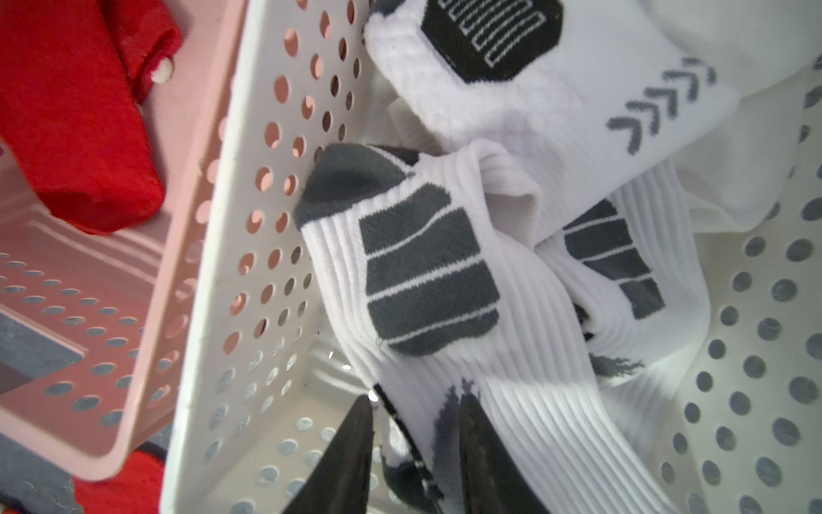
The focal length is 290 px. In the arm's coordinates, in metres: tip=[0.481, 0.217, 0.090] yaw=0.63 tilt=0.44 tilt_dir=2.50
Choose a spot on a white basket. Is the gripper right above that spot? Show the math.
White basket: pixel (269, 388)
Going straight down, the gripper lands at: (414, 414)
Offset right in the image ≈ -0.078 m
Offset up in the image ≈ -0.016 m (as if seen from straight overhead; perspective puts the point's pixel above the landing spot)
Image right, in the arm's axes = (cos(yaw), sin(yaw)) = (cos(0.63), sin(0.63)) = (0.808, 0.589)
Image up, in the arm's axes = (-sin(yaw), cos(yaw)) = (-0.589, 0.808)
Move = offset right × image right + offset up × image up = -0.078 × (0.808, 0.589) + (-0.016) × (-0.589, 0.808) = (-0.054, -0.059) m
New position = tip + move = (0.481, 0.217) + (-0.054, -0.059) = (0.427, 0.158) m
Length of the move = √((-0.054)² + (-0.059)²) = 0.080 m
Lined up (within 0.02 m)? 0.080 ≥ 0.02, so no
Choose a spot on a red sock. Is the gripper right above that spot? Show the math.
Red sock: pixel (144, 31)
Going straight down, the gripper lands at: (414, 414)
Offset right in the image ≈ -0.170 m
Offset up in the image ≈ 0.166 m
Image right, in the arm's axes = (cos(yaw), sin(yaw)) = (cos(0.63), sin(0.63)) = (0.808, 0.589)
Image up, in the arm's axes = (-sin(yaw), cos(yaw)) = (-0.589, 0.808)
Move = offset right × image right + offset up × image up = -0.170 × (0.808, 0.589) + 0.166 × (-0.589, 0.808) = (-0.235, 0.034) m
New position = tip + move = (0.481, 0.217) + (-0.235, 0.034) = (0.246, 0.251) m
Length of the move = √((-0.235)² + 0.034²) = 0.237 m
Lined up (within 0.02 m)? 0.237 ≥ 0.02, so no
